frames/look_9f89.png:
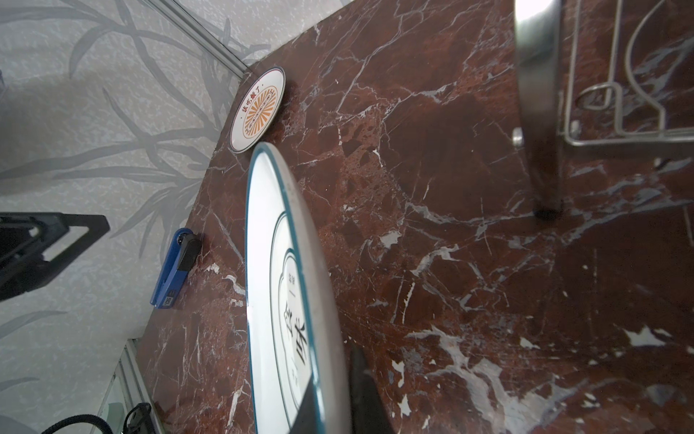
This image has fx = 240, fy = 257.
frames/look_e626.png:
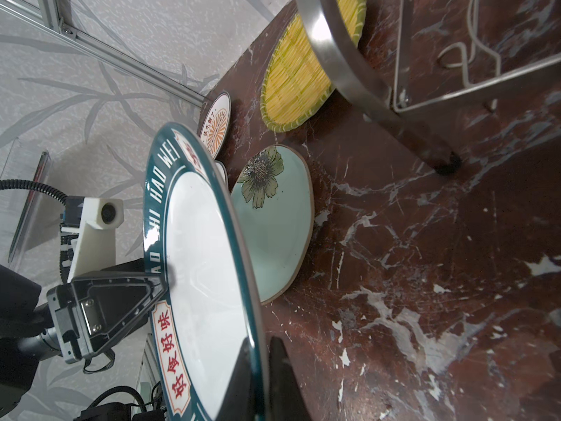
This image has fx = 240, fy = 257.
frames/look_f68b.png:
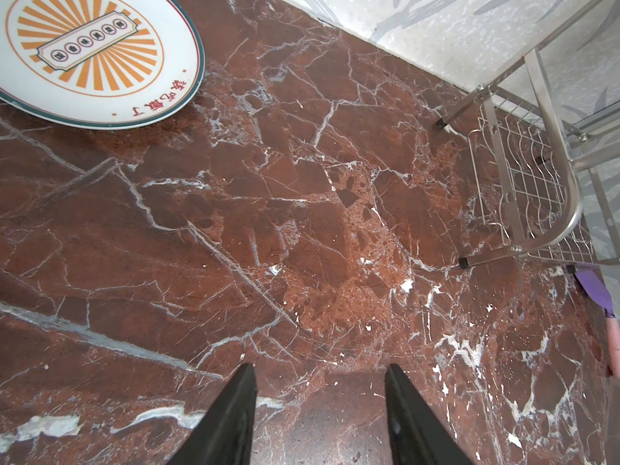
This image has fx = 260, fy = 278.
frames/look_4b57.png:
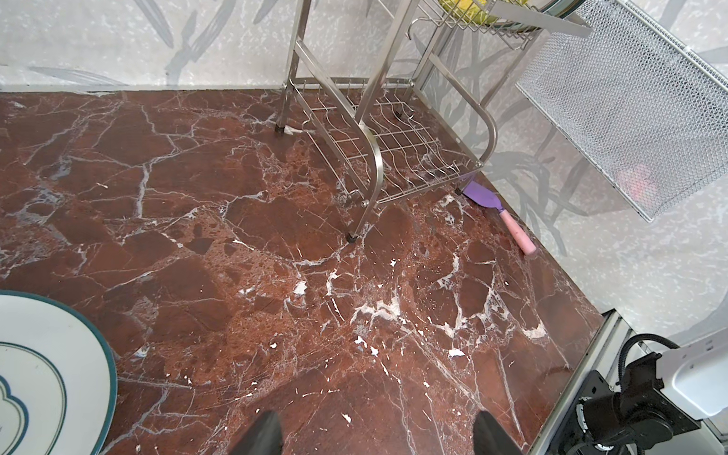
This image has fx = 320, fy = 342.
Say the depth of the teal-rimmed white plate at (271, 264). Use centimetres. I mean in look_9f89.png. I'd say 18.5 centimetres.
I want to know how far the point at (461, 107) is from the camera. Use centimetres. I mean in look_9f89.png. Around 22.9 centimetres.
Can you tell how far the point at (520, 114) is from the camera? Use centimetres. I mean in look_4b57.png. About 74.5 centimetres.
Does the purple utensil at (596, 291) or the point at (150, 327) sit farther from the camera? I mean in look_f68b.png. That's the purple utensil at (596, 291).
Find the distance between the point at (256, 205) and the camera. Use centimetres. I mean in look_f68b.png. Somewhere near 28.0 centimetres.
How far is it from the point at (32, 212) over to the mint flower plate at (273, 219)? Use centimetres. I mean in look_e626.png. They're about 57.4 centimetres apart.
